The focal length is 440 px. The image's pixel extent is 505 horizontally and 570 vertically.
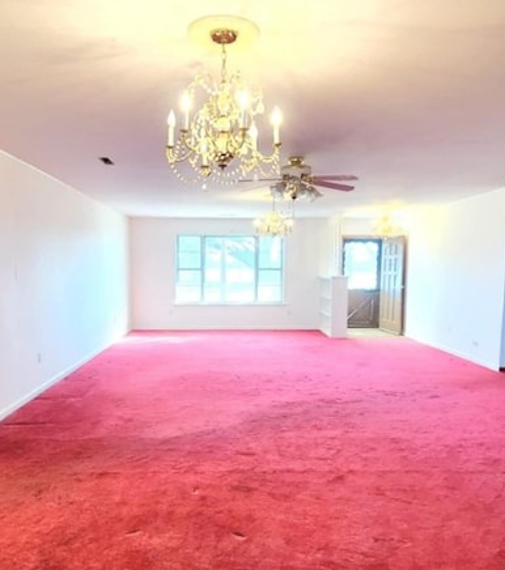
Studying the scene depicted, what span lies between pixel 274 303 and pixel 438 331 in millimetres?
3165

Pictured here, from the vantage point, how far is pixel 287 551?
7.03ft

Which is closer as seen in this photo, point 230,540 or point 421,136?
point 230,540

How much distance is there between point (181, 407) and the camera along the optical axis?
4.18m

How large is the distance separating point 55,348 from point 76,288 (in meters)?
0.98

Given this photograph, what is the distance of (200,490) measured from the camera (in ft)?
8.71

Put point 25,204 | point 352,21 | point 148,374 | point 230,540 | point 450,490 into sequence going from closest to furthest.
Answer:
point 352,21 → point 230,540 → point 450,490 → point 25,204 → point 148,374

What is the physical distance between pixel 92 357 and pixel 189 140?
4.89m

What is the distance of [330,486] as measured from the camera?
109 inches

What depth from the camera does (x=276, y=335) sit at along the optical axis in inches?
332

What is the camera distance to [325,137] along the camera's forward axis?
3.49m

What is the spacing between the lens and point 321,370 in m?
5.77

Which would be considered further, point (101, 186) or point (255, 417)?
point (101, 186)

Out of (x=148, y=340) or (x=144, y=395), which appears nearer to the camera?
(x=144, y=395)

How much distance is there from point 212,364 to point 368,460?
10.3ft

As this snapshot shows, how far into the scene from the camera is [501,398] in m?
4.68

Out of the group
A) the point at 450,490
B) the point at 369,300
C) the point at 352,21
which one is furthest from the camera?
the point at 369,300

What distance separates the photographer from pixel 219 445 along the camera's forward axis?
3.33 meters

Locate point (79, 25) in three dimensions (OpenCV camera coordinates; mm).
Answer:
(-726, -1085, 1778)

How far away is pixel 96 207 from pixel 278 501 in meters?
5.35

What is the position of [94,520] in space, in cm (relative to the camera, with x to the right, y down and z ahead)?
(-84, 126, 232)

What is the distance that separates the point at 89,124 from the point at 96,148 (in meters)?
0.64

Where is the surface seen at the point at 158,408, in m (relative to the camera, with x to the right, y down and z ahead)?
(-0.90, 1.17, 4.14)
